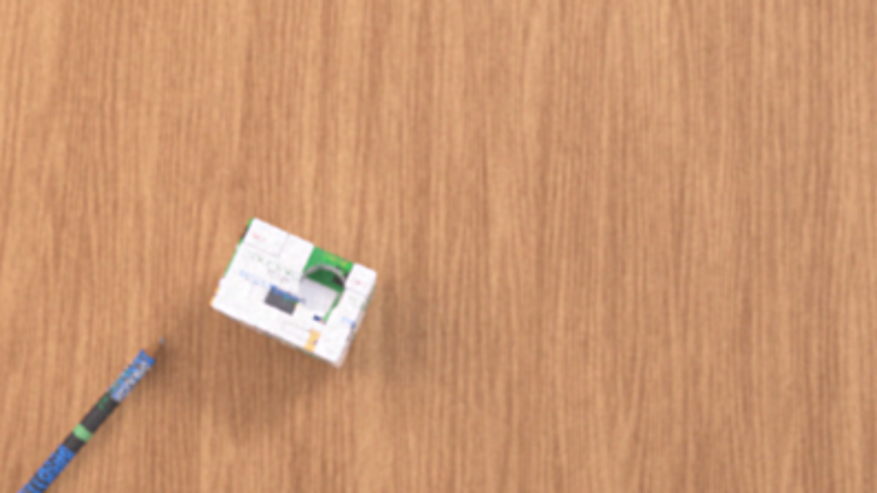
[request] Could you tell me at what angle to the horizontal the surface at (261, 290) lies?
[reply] roughly 0°
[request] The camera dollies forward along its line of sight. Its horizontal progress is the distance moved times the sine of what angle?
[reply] roughly 12°
